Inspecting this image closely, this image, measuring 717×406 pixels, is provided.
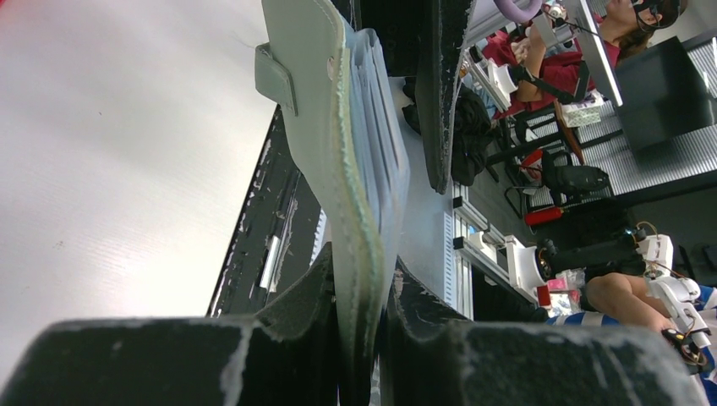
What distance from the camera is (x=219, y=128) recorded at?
461 mm

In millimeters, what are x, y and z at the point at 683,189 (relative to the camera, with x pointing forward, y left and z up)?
(3411, -3010, 142)

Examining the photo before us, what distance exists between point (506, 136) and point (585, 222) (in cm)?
126.9

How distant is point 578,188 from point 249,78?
3890 millimetres

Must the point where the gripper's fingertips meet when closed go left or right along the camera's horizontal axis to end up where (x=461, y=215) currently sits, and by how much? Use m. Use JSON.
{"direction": "right", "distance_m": 0.243}

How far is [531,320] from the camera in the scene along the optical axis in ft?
3.472

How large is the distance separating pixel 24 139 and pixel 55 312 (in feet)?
0.490

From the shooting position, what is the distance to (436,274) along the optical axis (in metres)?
0.754

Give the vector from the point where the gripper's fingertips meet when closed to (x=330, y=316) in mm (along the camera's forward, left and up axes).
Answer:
(-67, 6, -7)

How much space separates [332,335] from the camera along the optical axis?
0.274 ft

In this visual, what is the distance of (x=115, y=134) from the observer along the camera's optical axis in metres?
0.366

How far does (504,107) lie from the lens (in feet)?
4.917

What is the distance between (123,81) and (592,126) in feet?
15.169

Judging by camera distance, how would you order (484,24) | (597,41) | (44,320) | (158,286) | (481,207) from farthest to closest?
(481,207), (597,41), (484,24), (158,286), (44,320)

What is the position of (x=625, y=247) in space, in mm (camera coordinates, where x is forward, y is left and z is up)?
(895, -645, -107)

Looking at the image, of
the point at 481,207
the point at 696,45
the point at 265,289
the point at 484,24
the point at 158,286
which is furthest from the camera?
the point at 696,45

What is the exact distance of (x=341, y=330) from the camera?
8.6 cm

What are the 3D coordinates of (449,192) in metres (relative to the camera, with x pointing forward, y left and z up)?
(0.914, -0.213, 0.029)

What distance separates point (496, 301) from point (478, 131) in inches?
17.91

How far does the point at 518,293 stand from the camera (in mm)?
1001

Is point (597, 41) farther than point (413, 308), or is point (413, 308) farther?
point (597, 41)

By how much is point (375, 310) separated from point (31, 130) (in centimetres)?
38.4

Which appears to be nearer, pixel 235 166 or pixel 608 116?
pixel 235 166

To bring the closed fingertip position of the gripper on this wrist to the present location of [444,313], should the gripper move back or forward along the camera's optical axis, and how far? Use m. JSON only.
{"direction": "back", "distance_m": 0.070}

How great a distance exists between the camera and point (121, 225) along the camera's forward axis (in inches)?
13.65

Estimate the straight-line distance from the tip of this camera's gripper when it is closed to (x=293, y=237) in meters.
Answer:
0.360

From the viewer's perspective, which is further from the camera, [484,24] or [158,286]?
[484,24]
